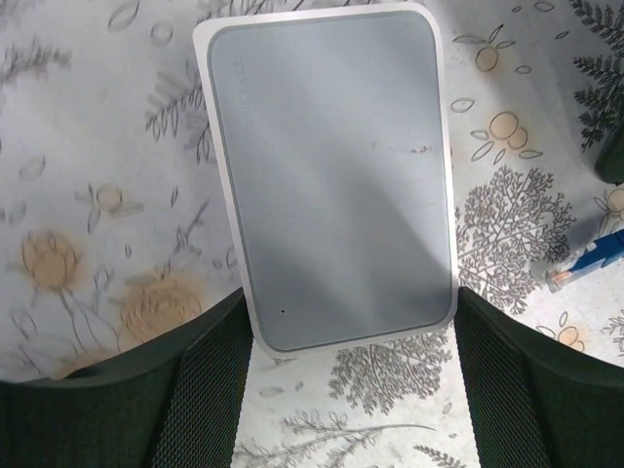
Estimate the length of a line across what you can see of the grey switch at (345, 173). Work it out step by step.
True size ≈ 7.0 cm
Edges: (224, 192), (449, 158)
Size in pixels = √((449 − 224)² + (192 − 158)²) = 228 px
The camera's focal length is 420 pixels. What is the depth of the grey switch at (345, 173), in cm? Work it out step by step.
Distance from the camera = focal length × true size ÷ size in pixels = 420 × 7.0 ÷ 228 = 12.9 cm
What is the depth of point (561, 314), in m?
0.178
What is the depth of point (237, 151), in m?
0.122
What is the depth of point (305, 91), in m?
0.121
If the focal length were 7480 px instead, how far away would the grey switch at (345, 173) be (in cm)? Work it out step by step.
Distance from the camera = focal length × true size ÷ size in pixels = 7480 × 7.0 ÷ 228 = 229.6 cm
